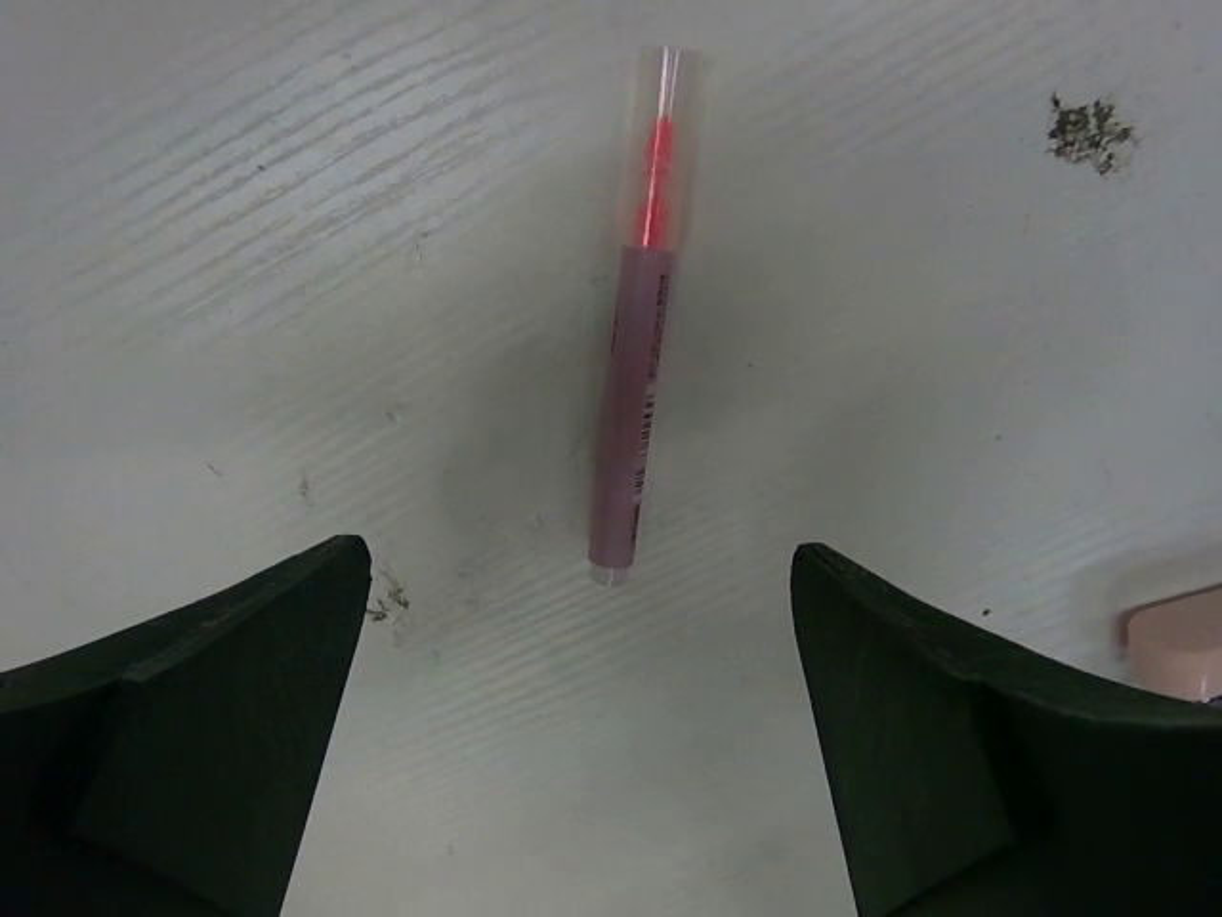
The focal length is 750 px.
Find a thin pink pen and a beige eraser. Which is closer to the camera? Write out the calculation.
Thin pink pen: at (659, 170), depth ≈ 16.0 cm
Beige eraser: at (1173, 635), depth ≈ 19.9 cm
Comparison: 16.0 < 19.9
Answer: thin pink pen
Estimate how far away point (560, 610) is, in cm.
19.7
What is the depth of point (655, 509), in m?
0.189
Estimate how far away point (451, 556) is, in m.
0.189
